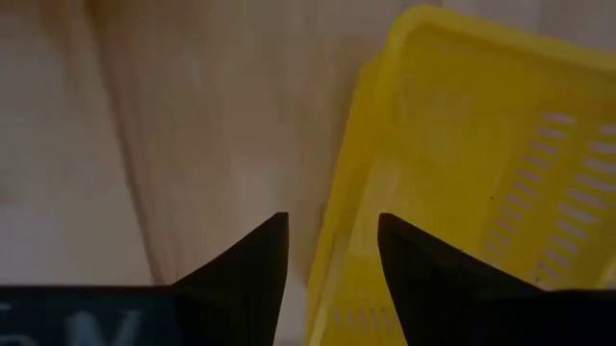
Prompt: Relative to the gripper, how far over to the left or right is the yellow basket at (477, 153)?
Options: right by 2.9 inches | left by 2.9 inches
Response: right by 2.9 inches

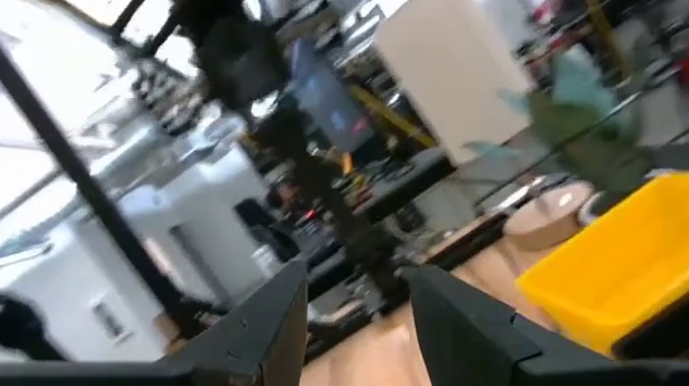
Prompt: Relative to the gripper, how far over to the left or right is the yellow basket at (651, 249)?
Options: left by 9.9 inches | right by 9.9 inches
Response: right by 9.9 inches

